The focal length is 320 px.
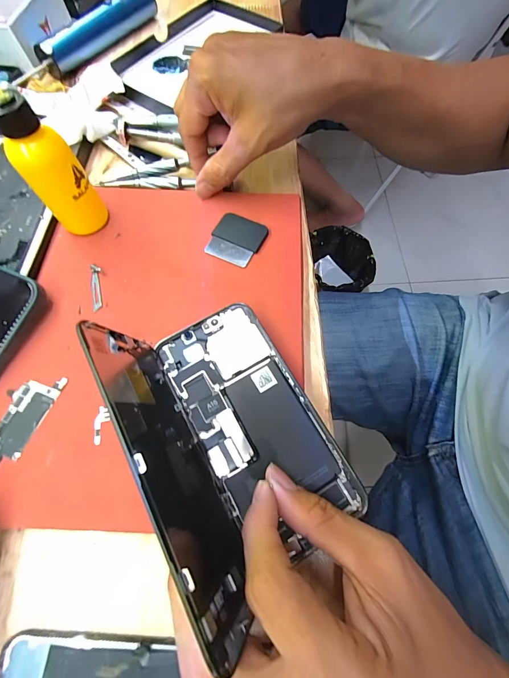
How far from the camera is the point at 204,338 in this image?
0.21m

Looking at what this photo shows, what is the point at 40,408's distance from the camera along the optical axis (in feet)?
0.68

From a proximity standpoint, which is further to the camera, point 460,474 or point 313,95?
point 460,474

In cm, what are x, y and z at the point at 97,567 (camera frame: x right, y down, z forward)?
(-8.4, 12.3, 18.3)

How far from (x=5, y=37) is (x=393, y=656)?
1.693ft

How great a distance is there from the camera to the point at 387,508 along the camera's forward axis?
0.37 m

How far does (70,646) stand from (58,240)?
0.817 ft

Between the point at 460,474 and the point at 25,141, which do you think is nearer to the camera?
the point at 25,141

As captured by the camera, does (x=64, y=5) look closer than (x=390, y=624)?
No

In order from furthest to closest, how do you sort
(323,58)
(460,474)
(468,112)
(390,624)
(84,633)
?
(460,474), (468,112), (323,58), (84,633), (390,624)

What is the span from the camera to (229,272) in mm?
240

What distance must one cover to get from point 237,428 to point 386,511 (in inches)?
10.90

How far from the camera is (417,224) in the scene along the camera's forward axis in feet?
3.35

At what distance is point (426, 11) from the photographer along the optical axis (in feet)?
1.59

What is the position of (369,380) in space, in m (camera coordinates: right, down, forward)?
(0.132, 0.046, 0.362)

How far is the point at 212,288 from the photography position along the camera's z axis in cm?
23.5

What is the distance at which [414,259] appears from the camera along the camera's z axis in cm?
103.4

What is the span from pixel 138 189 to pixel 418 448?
1.279ft

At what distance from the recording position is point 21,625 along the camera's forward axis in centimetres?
17.4

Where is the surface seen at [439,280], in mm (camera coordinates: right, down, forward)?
(622, -201, 1032)

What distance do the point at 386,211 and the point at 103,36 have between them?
89.9 centimetres

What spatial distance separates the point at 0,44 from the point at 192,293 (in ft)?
1.06

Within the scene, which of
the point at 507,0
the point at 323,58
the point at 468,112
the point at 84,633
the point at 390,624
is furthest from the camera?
the point at 507,0
